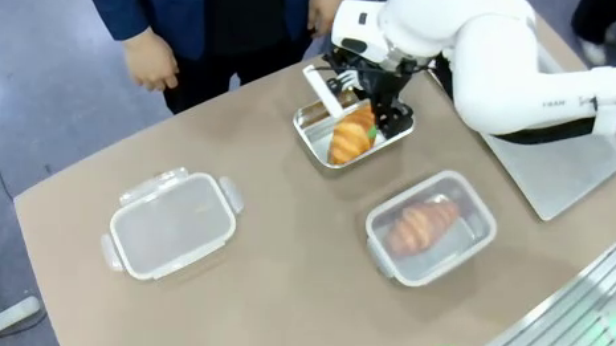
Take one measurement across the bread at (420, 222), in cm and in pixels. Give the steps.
Actual size: about 6.6 cm
Edges: (412, 206), (431, 244)
Size in pixels = sqrt((431 - 412)^2 + (244 - 206)^2) = 42 px
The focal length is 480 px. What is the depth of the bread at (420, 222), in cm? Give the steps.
Distance = focal length * actual size / size in pixels = 480 * 6.6 / 42 = 75.4 cm
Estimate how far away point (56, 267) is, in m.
0.719
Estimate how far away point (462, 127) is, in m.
0.836
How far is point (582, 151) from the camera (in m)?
0.831
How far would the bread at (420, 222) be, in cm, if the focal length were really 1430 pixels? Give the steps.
Distance = focal length * actual size / size in pixels = 1430 * 6.6 / 42 = 224.7 cm
